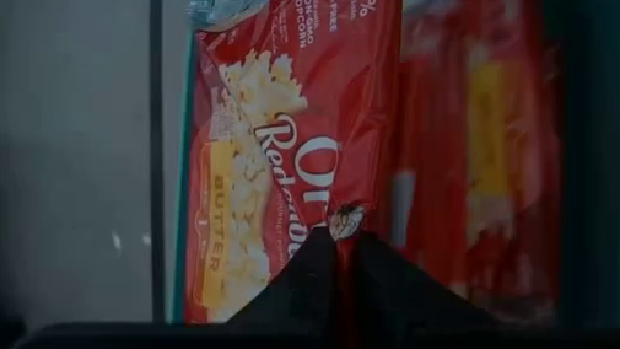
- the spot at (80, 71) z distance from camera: 1.72 meters
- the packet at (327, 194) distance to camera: 0.11 meters
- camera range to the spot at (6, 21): 2.05 meters
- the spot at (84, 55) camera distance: 1.72 meters
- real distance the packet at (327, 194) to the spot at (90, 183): 1.79 meters
